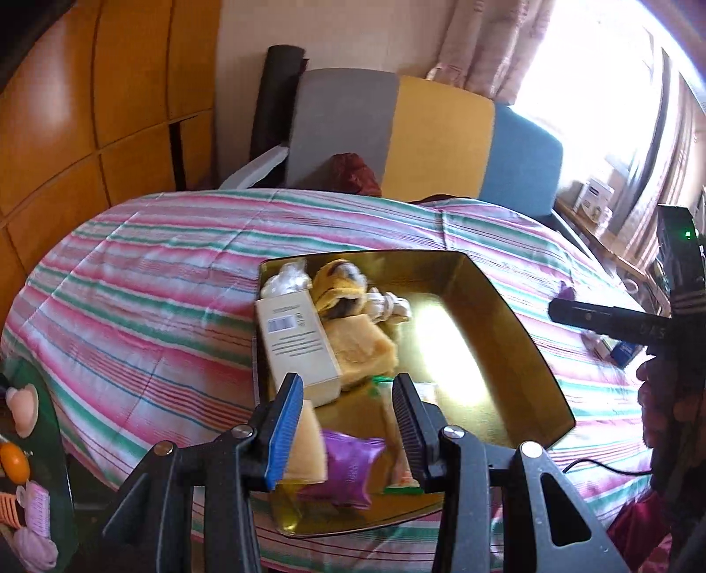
depth of the yellow folded cloth at column 362, row 347 (centimeters): 23.8
depth of the white box at column 300, row 344 (centimeters): 21.7
depth of the striped tablecloth at column 146, row 282 (centimeters): 32.3
depth of the tan block at column 306, row 445 (centimeters): 14.9
depth of the yellow knitted toy at column 337, row 282 (centimeters): 26.9
